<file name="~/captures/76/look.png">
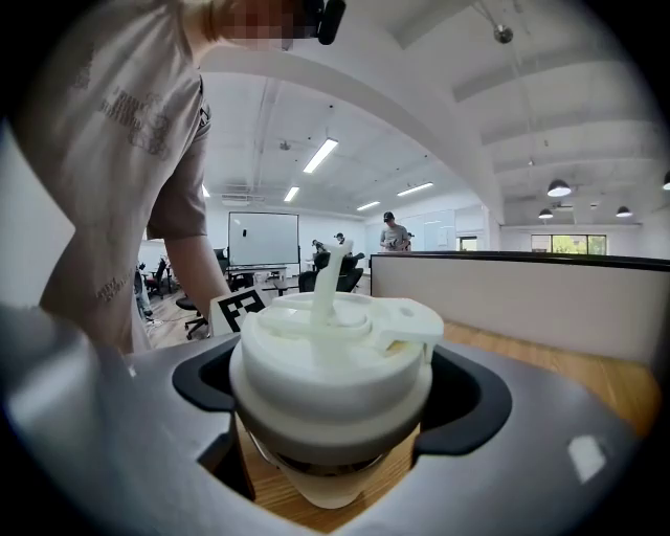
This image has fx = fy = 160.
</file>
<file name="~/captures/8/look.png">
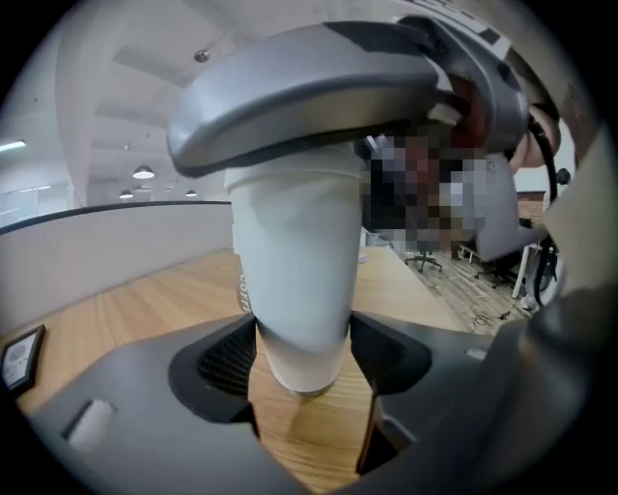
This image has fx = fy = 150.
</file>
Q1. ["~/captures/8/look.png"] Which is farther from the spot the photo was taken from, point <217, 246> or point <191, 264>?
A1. Point <217, 246>

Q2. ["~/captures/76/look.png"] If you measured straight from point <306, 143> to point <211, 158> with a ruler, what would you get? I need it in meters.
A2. 2.62 m

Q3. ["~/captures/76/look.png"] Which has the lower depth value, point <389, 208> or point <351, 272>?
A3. Point <351, 272>

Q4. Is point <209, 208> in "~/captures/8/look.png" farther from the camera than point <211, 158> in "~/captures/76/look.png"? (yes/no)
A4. No

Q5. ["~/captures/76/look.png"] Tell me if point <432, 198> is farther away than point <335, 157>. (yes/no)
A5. Yes

